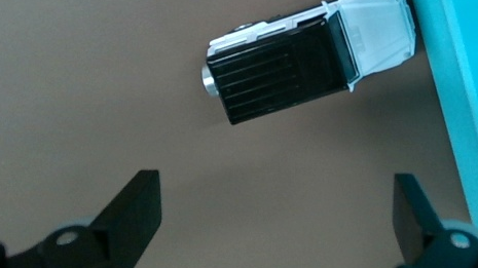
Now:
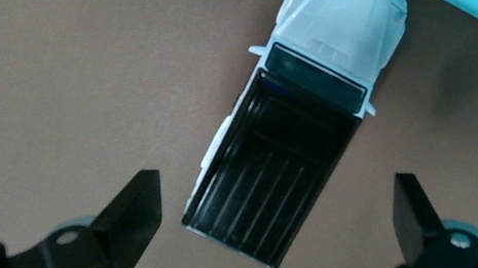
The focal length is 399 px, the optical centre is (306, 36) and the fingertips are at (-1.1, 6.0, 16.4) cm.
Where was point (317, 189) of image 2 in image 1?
[294, 102]
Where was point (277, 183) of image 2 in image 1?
[279, 81]
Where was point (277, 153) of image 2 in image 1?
[294, 67]
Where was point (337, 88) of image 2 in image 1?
[348, 62]
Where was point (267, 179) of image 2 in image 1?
[276, 75]
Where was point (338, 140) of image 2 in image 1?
[327, 88]
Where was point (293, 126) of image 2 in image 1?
[314, 61]
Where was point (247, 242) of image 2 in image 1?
[232, 98]
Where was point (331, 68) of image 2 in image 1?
[352, 49]
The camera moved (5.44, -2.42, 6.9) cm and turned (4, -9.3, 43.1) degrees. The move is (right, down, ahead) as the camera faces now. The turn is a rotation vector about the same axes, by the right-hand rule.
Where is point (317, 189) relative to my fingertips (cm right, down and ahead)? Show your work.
Same point in image 1: (294, 102)
Lens distortion: small
Without the rotation = (294, 102) rotated by (-4, 9.3, -43.1) degrees = (414, 96)
Shift in x = 414 - 317 = 97 px
Pixels from centre = 414 - 306 = 108 px
Depth = (focal length × move right - pixels from centre × move ahead) / shift = (399 × 5.44 - 108 × 6.9) / 97 = (2170.56 - 745.2) / 97 = 1425.36 / 97 = 14.7 cm
Right of the camera = (x - centre x) × depth / focal length = (317 - 306) × 14.7 / 399 = 0.4 cm
Down from the camera = (y - centre y) × depth / focal length = (189 - 36) × 14.7 / 399 = 5.6 cm
From the fingertips = (right, down, depth) - fingertips = (0.4, 5.6, 14.7) - (-1.1, 6.0, 16.4) = (1.5, -0.4, -1.7) cm
Between the fingers? yes
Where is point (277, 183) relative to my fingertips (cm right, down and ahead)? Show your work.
Same point in image 1: (279, 81)
Lens distortion: small
Without the rotation = (279, 81) rotated by (-4, 9.3, -43.1) degrees = (387, 90)
Shift in x = 387 - 277 = 110 px
Pixels from centre = 387 - 306 = 81 px
Depth = (focal length × move right - pixels from centre × move ahead) / shift = (399 × 5.44 - 81 × 6.9) / 110 = (2170.56 - 558.9) / 110 = 1611.66 / 110 = 14.7 cm
Right of the camera = (x - centre x) × depth / focal length = (277 - 306) × 14.7 / 399 = -1.1 cm
Down from the camera = (y - centre y) × depth / focal length = (183 - 36) × 14.7 / 399 = 5.4 cm
From the fingertips = (right, down, depth) - fingertips = (-1.1, 5.4, 14.7) - (-1.1, 6.0, 16.4) = (0.0, -0.6, -1.7) cm
Between the fingers? yes
